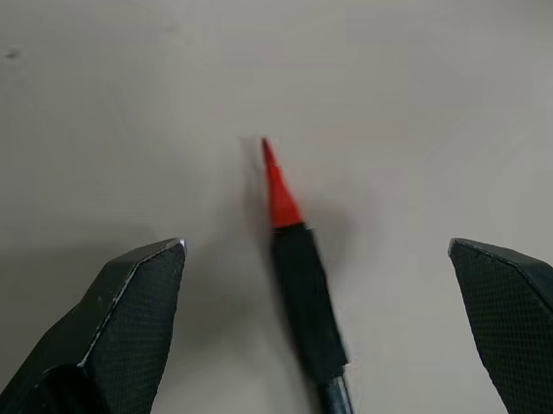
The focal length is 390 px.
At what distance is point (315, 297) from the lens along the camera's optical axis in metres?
0.117

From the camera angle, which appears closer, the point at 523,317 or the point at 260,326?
the point at 523,317

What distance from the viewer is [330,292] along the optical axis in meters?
0.125

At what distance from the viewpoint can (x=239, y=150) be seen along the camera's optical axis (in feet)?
0.416

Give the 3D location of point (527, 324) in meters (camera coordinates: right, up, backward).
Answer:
(0.046, -0.022, -0.069)

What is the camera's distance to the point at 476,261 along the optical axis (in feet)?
0.290

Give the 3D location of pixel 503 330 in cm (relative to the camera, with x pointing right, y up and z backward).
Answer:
(4.6, -2.5, -7.6)

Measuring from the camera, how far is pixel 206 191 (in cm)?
12.2

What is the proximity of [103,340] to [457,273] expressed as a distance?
3.29 inches

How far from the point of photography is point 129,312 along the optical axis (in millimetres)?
69

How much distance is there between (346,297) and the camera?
126 millimetres

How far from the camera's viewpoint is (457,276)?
98mm

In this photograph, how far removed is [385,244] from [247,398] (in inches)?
2.64

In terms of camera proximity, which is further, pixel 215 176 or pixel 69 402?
pixel 215 176

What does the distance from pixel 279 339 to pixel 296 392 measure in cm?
1.7

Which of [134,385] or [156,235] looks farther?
[156,235]

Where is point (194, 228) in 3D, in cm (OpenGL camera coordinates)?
(-2.5, -0.7, -11.8)

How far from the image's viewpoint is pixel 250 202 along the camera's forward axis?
0.408 feet

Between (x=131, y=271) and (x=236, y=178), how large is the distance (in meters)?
0.058
